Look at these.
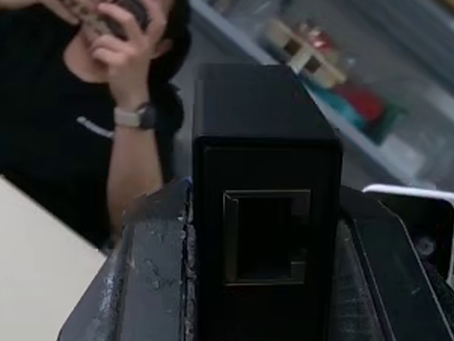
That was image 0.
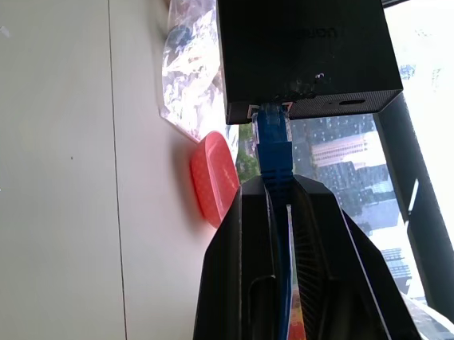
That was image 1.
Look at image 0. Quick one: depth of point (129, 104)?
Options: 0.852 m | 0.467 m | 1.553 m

0.852 m

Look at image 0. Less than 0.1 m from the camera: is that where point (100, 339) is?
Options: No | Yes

Yes

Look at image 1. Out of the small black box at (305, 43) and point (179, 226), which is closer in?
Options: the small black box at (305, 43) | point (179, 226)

the small black box at (305, 43)

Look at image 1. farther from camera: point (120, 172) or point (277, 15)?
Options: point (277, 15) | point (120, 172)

point (120, 172)

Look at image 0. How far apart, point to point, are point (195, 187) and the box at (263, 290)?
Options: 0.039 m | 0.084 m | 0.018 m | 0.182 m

0.018 m

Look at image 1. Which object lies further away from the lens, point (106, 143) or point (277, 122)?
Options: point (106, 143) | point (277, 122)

point (106, 143)

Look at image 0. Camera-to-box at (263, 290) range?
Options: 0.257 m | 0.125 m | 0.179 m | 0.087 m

0.087 m

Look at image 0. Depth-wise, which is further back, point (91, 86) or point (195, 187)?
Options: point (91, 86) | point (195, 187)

point (91, 86)

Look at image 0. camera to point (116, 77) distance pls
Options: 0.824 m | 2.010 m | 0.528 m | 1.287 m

0.824 m

